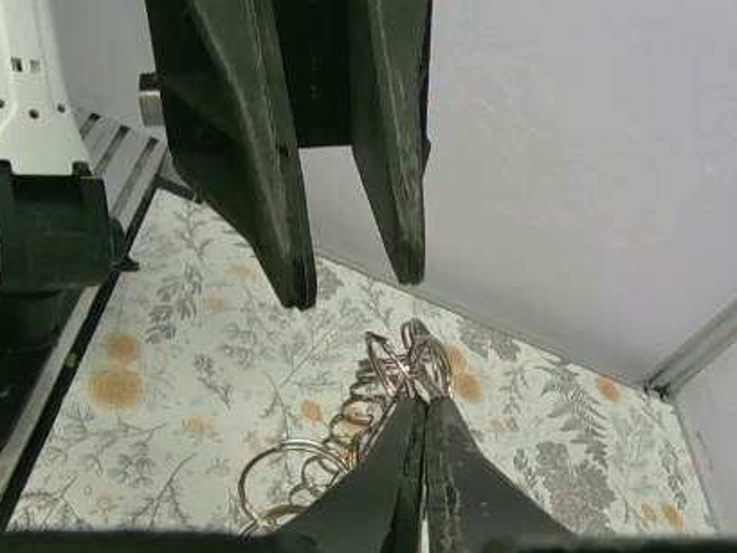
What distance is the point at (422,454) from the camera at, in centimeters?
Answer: 11.2
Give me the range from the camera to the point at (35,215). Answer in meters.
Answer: 0.437
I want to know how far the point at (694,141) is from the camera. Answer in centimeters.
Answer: 74.4
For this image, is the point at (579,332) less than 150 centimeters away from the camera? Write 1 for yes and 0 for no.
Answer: 1
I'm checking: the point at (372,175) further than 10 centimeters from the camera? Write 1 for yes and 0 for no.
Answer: 1
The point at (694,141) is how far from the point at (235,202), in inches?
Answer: 27.5
